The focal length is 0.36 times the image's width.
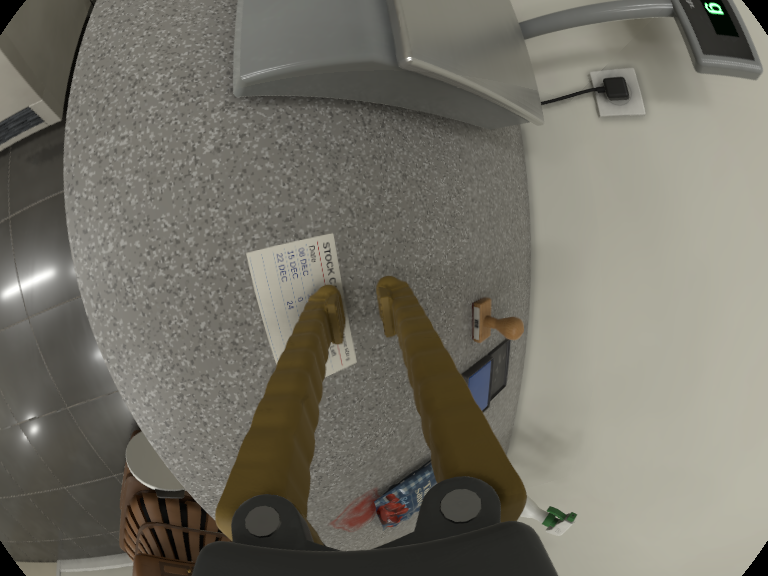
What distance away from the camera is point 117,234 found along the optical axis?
0.408 feet

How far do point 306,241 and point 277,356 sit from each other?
99mm

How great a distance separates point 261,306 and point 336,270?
0.236 feet

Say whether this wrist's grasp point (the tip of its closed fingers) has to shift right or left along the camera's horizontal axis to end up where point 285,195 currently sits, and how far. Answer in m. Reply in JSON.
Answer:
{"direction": "left", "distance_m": 0.058}

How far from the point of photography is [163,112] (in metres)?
0.125

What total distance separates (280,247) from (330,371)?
0.403 feet

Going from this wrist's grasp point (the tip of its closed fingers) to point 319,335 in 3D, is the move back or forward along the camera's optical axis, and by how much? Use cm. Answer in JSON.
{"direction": "back", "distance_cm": 7.0}

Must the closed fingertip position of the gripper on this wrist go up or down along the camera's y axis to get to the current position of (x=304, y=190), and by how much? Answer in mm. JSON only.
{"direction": "up", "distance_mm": 94}

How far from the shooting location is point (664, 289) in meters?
0.284

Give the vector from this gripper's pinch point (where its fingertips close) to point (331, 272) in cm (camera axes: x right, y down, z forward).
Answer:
(-2.6, -2.8, 0.3)

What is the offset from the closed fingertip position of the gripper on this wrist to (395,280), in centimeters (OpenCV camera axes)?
(2.9, -2.1, -1.0)

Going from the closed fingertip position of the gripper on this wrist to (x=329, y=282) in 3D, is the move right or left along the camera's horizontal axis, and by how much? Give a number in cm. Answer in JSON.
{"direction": "left", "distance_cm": 2.7}

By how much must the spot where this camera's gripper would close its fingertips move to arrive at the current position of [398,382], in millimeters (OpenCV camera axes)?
(36, 95, 76)

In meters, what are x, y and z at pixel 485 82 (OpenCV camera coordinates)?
(0.082, -0.167, 0.171)

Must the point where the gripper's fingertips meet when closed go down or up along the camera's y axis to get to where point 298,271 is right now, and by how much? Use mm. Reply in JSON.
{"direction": "up", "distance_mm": 28}

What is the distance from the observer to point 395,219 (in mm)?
270

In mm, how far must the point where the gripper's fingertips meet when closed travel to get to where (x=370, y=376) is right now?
93

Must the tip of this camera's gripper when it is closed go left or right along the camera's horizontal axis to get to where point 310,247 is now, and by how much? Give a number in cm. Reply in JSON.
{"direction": "left", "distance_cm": 4.1}

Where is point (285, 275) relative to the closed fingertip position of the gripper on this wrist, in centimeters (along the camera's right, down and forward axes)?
(-5.9, -2.5, -2.2)

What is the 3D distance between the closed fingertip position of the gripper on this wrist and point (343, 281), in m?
0.029
